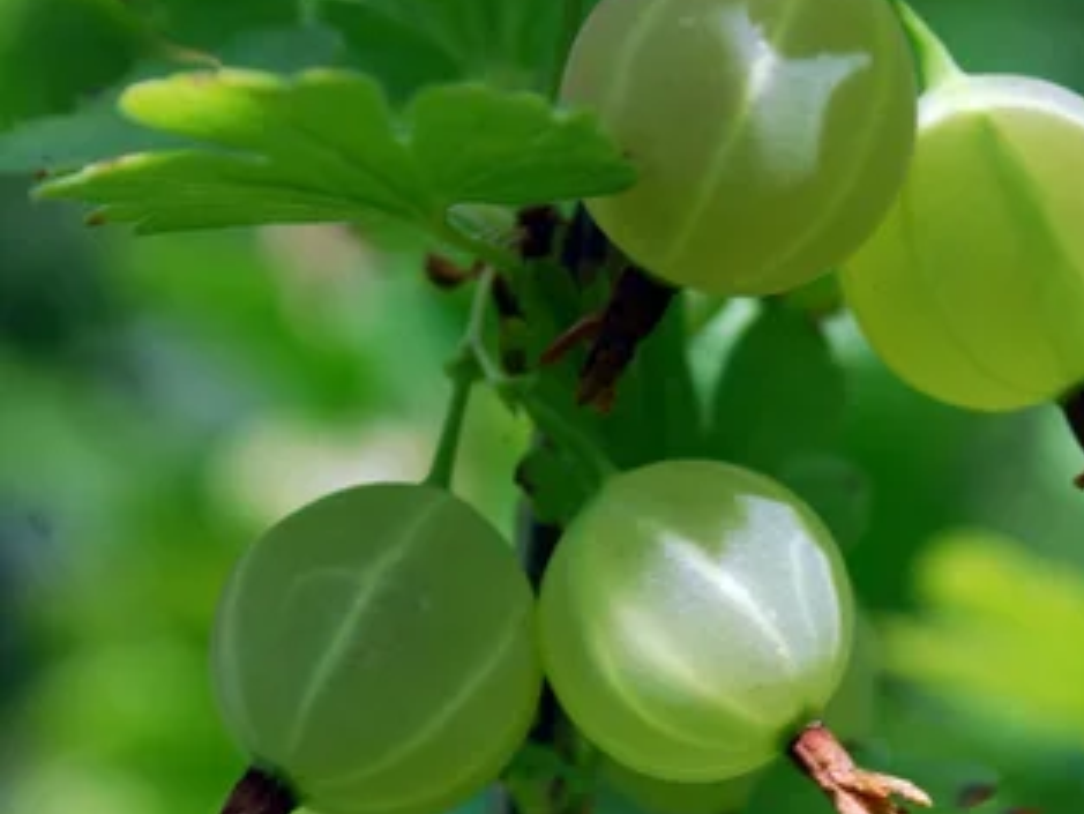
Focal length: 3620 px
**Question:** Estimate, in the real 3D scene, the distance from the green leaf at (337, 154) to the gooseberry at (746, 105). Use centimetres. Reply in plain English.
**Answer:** My estimate is 1.6 centimeters.

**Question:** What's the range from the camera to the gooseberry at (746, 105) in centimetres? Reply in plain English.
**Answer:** Depth: 14.0 centimeters.

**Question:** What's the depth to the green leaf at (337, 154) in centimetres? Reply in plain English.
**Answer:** 14.1 centimeters from the camera.

